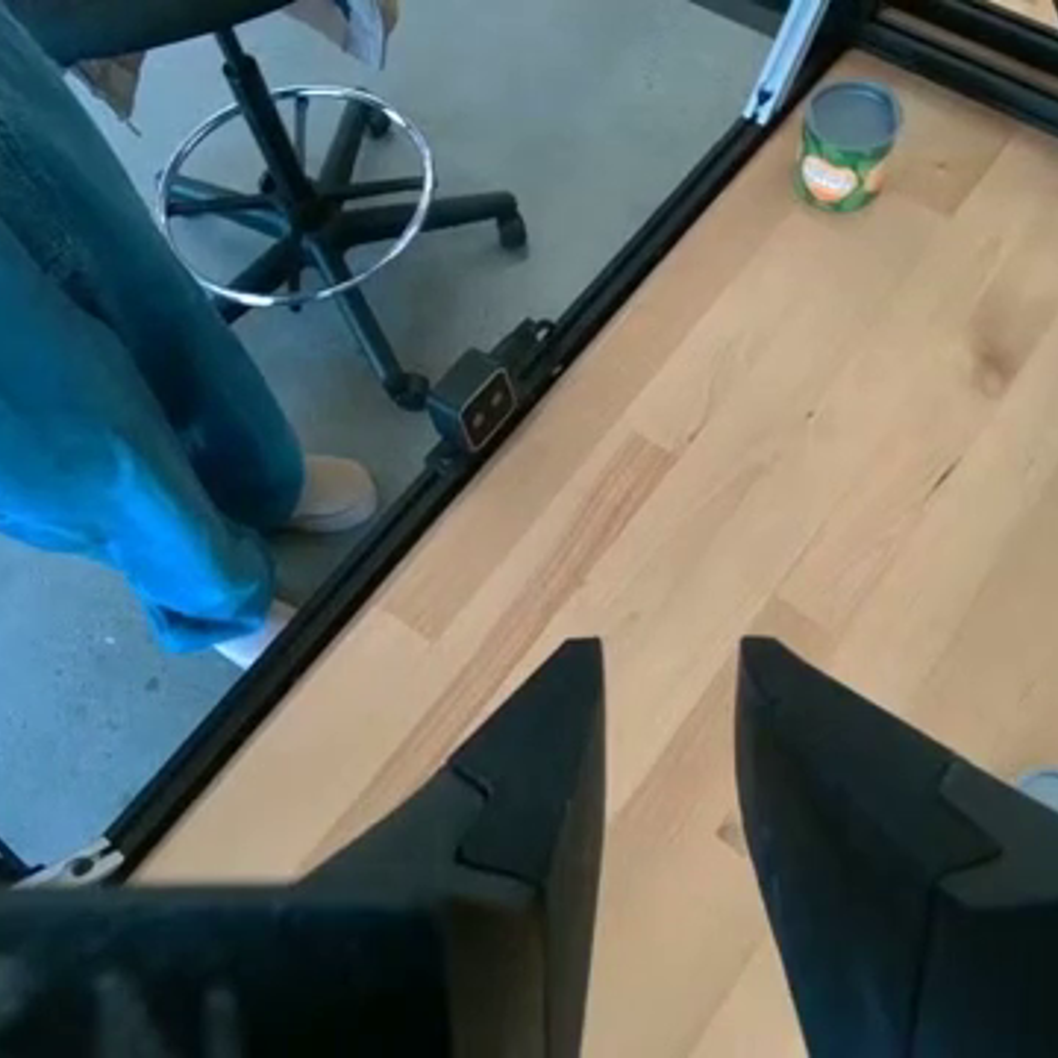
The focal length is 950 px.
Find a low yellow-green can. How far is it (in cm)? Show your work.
Location: (850, 116)
Edges: (841, 208), (856, 83)
Apparent span = √((856 − 841)² + (208 − 83)²) = 126 px
True span ≈ 8.1 cm
Depth = focal length × true span / apparent span = 950 × 8.1 / 126 = 61.1 cm
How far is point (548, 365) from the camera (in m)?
0.624
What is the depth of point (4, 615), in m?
1.425
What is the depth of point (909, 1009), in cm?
6.8
